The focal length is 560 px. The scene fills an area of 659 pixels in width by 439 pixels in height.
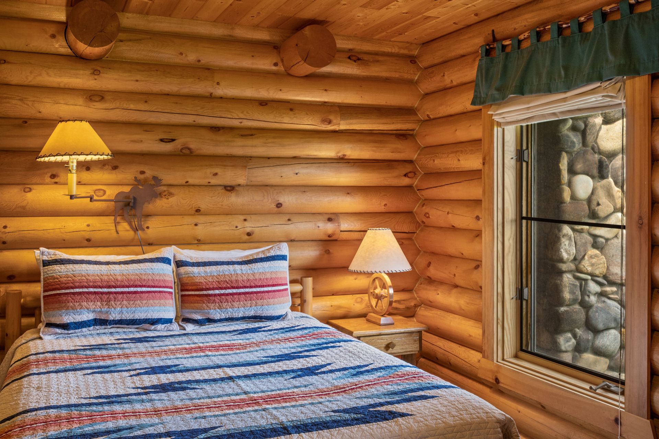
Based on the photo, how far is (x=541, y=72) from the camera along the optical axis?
2.99 metres

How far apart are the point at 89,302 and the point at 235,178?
127 cm

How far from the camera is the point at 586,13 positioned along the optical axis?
9.18ft

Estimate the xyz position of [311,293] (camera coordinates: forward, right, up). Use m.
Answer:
(3.83, -0.12, -0.51)

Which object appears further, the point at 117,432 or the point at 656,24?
the point at 656,24

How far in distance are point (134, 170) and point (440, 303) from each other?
2.29 meters

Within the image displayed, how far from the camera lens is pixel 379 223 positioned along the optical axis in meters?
4.24

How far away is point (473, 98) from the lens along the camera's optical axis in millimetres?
3512

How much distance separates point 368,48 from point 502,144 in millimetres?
1260

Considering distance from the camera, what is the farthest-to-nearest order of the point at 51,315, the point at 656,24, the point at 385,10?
the point at 385,10
the point at 51,315
the point at 656,24

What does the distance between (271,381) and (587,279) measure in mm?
1820

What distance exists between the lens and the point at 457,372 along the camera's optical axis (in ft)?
12.8

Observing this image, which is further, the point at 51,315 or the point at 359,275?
the point at 359,275

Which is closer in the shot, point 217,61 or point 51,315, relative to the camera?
point 51,315

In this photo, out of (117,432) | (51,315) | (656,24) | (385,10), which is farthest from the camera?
(385,10)

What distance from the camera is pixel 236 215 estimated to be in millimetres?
3805

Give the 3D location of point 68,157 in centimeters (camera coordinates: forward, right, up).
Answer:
(319, -148, 35)

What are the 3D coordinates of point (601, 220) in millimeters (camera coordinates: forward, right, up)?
(2932, 1418, -4)

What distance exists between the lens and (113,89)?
11.2 feet

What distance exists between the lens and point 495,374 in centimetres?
344

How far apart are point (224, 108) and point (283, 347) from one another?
5.66ft

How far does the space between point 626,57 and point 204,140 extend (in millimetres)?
2452

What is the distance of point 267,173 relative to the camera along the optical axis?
3.87 meters
